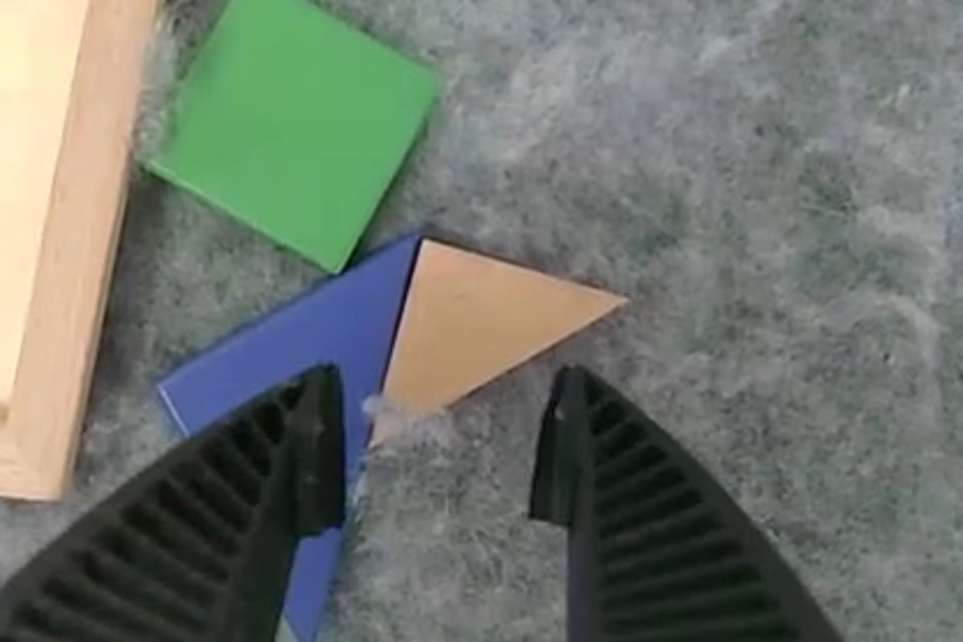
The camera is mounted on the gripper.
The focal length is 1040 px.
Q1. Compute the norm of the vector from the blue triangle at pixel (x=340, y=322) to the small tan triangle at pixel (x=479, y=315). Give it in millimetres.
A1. 22 millimetres

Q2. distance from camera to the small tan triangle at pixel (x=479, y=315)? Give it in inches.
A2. 6.5 inches

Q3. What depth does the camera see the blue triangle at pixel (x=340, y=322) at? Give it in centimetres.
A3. 16.3 centimetres

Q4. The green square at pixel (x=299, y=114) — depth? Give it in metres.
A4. 0.164 metres

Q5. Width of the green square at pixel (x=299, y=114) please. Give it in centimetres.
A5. 3.6 centimetres

